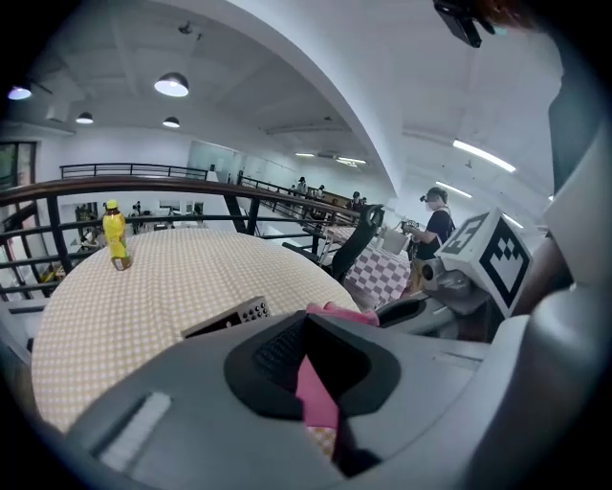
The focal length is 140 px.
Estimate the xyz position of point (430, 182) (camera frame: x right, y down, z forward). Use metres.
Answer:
(5.384, -2.577, 4.793)

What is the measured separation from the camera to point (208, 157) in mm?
5458

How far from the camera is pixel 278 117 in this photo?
458.9cm

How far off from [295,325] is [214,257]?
575 millimetres

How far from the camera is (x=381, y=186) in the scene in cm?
605.8

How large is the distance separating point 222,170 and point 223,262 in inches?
310.03

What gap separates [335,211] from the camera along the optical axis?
2100 millimetres

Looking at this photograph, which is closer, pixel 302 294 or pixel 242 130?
pixel 302 294

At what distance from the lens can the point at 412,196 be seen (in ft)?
17.688

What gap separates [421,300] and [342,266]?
973 millimetres

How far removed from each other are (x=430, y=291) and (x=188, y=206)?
7.752 meters

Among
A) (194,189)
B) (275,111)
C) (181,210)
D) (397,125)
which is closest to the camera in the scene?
(194,189)

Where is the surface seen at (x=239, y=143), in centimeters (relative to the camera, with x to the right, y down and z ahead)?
(-324.4, -483.6, 585.5)

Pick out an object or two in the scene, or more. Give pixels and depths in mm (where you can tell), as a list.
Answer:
- pink strip [316,389]
- person [438,225]
- dark chair [356,245]: 1041 mm

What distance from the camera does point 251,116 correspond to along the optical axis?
15.581 ft

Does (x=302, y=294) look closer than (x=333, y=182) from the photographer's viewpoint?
Yes

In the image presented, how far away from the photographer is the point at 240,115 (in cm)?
470.5

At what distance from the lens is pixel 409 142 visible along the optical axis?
346.3 cm
